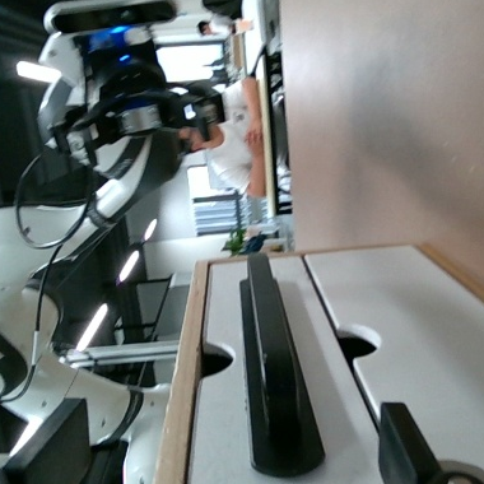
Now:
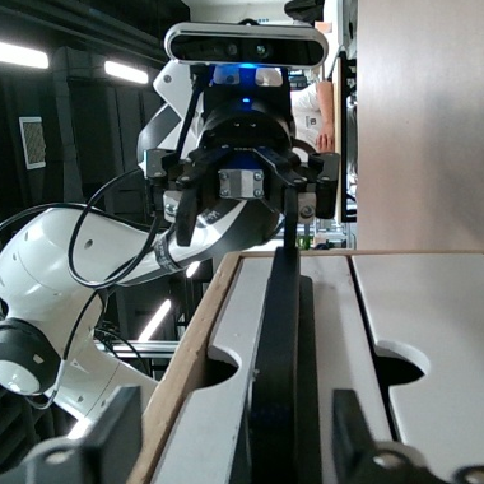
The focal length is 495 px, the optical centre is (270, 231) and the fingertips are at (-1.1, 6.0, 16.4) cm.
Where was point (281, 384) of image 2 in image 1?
[284, 362]
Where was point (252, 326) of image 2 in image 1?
[236, 323]
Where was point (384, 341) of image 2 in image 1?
[343, 325]
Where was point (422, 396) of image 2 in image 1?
[379, 365]
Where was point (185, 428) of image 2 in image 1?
[205, 406]
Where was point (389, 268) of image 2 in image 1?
[336, 264]
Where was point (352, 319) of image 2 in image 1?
[314, 308]
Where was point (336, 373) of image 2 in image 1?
[311, 352]
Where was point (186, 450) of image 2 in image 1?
[211, 421]
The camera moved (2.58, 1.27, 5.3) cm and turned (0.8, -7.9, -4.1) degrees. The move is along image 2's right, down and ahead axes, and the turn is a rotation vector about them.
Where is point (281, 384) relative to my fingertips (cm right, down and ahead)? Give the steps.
Match in image 1: (284, 362)
Lens distortion: small
With the camera's turn undone = (284, 362) rotated by (-0.8, 7.9, 4.1) degrees = (343, 374)
Shift in x = 343 - 281 = 62 px
Pixels from centre = 343 - 270 = 73 px
Depth = (focal length * move right - pixels from centre * move ahead) / shift = (495 * 2.58 - 73 * 5.3) / 62 = (1277.1 - 386.9) / 62 = 890.2 / 62 = 14.4 cm
Right of the camera = (x - centre x) * depth / focal length = (281 - 270) * 14.4 / 495 = 0.3 cm
Down from the camera = (y - centre y) * depth / focal length = (384 - 231) * 14.4 / 495 = 4.5 cm
From the fingertips = (right, down, depth) - fingertips = (0.3, 4.5, 14.4) - (-1.1, 6.0, 16.4) = (1.4, -1.5, -2.0) cm
Between the fingers? maybe
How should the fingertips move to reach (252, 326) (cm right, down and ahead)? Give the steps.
Match in image 1: (236, 323)
Lens distortion: small
With the camera's turn undone = (236, 323) rotated by (-0.8, 7.9, 4.1) degrees = (298, 330)
Shift in x = 298 - 252 = 46 px
Pixels from centre = 298 - 270 = 28 px
Depth = (focal length * move right - pixels from centre * move ahead) / shift = (495 * 2.58 - 28 * 5.3) / 46 = (1277.1 - 148.4) / 46 = 1128.7 / 46 = 24.5 cm
Right of the camera = (x - centre x) * depth / focal length = (252 - 270) * 24.5 / 495 = -0.9 cm
Down from the camera = (y - centre y) * depth / focal length = (326 - 231) * 24.5 / 495 = 4.7 cm
From the fingertips = (right, down, depth) - fingertips = (-0.9, 4.7, 24.5) - (-1.1, 6.0, 16.4) = (0.2, -1.3, 8.1) cm
Between the fingers? no
